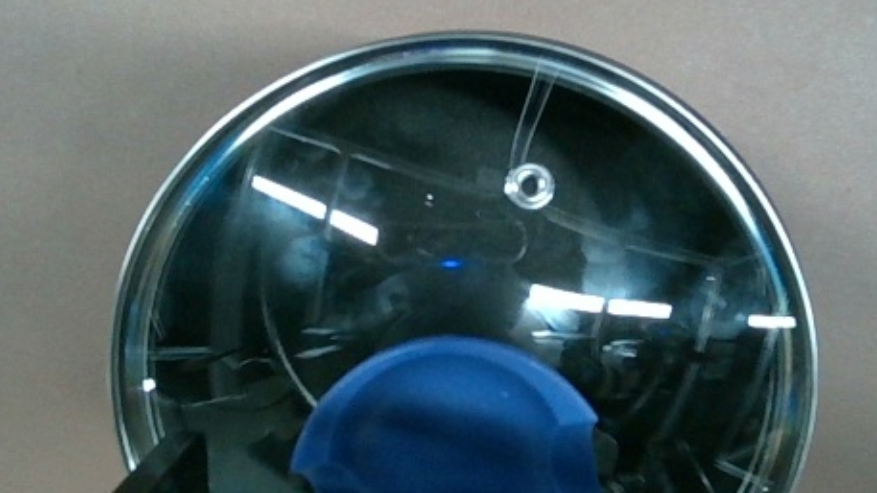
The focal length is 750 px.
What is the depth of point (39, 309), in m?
0.268
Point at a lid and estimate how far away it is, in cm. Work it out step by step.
Pixel: (432, 196)
Edge pixels: (113, 344), (812, 337)
Size in the image = √((812 - 113)² + (344 - 337)²) = 699 px
Physical size ≈ 16.7 cm
Distance = focal length · physical size / size in the image = 750 · 16.7 / 699 = 17.9 cm
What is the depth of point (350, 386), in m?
0.138
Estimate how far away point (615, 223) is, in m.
0.190
